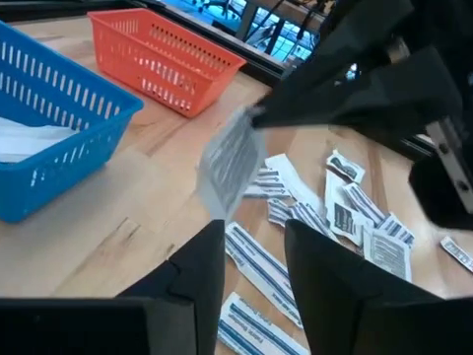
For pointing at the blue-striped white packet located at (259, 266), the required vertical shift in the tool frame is down.
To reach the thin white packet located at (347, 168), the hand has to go right.
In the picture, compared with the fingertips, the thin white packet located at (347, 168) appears higher.
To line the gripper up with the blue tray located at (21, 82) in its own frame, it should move 17.6 centimetres left and 4.3 centimetres up.
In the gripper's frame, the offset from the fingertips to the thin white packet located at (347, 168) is 13.7 centimetres right, 6.5 centimetres down and 28.0 centimetres forward.
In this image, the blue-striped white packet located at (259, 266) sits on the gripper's right.
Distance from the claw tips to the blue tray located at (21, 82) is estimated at 24.6 centimetres.
